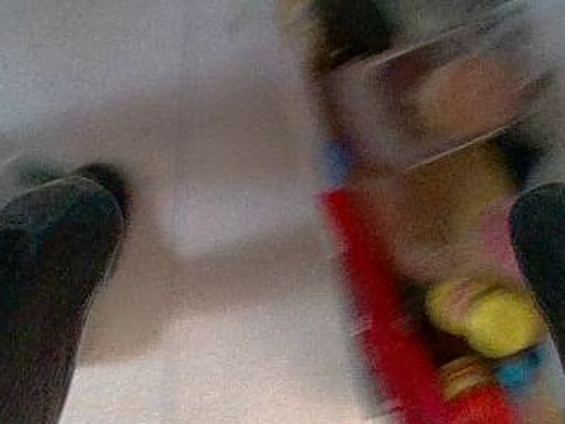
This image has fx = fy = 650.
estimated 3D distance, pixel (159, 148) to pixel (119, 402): 25 cm.
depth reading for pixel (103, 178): 60 cm.
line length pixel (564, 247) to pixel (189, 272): 56 cm.
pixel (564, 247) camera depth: 9 cm.
